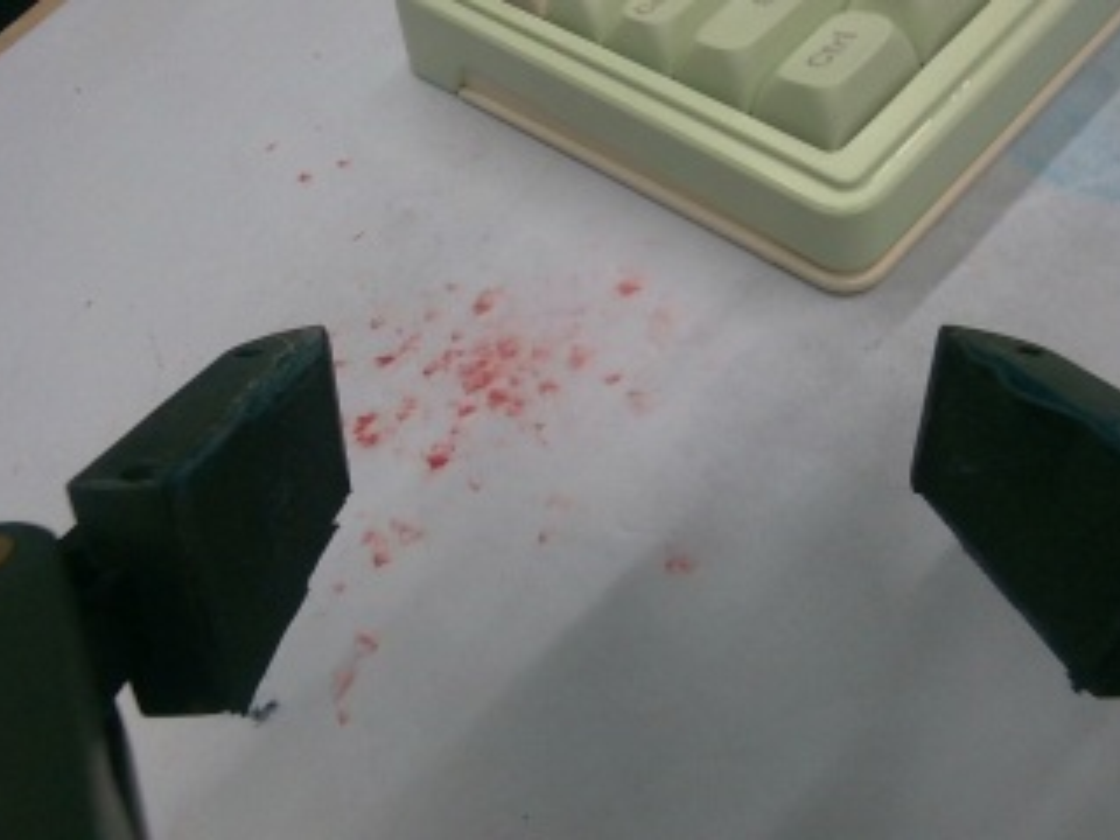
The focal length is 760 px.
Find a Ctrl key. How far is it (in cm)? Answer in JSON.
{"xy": [852, 64], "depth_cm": 12.0}
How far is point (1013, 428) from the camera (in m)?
0.08
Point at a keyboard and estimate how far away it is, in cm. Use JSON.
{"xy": [806, 117], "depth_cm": 12.3}
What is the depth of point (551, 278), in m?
0.16
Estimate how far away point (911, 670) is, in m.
0.10
